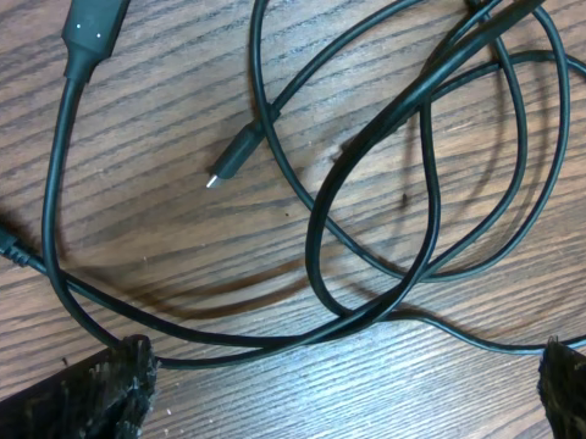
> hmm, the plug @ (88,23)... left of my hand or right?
Left.
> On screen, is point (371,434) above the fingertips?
No.
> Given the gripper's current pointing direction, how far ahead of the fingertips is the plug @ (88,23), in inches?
Approx. 3.2 in.
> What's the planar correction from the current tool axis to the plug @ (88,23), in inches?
3.6 in to the left and 2.9 in up.
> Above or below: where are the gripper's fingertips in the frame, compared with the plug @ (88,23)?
Below.
